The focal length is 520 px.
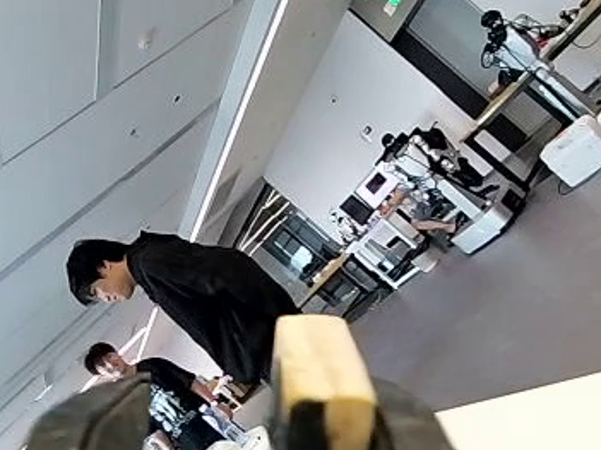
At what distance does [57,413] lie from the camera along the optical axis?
73mm

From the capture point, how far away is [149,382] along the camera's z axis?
0.294 feet

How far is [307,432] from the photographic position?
0.241 ft

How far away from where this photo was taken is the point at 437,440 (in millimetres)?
69
